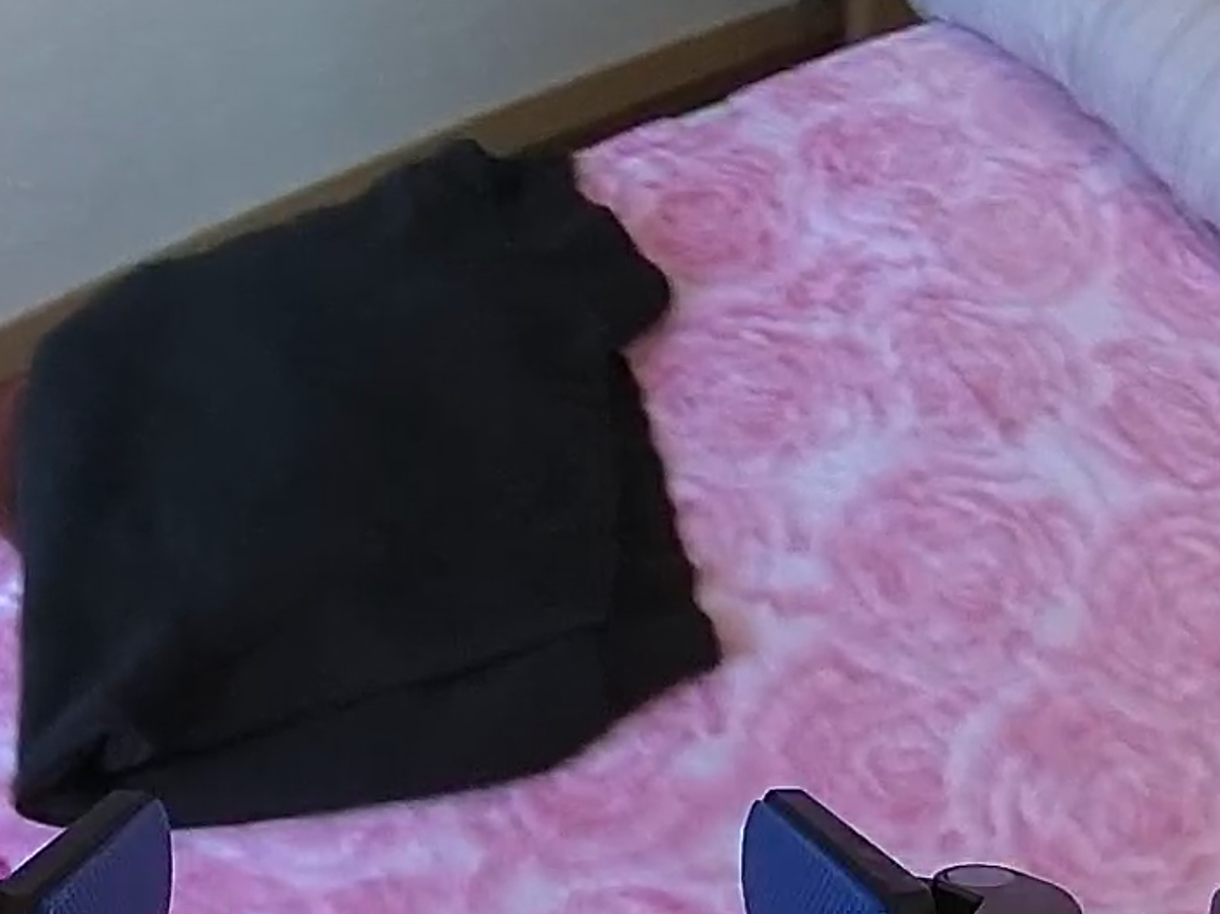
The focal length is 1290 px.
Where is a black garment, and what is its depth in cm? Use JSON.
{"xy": [346, 527], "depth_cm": 55.7}
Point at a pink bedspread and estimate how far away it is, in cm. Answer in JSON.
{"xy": [1086, 583], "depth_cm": 53.6}
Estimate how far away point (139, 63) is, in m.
1.440
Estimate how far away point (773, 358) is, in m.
0.650
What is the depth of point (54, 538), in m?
0.566
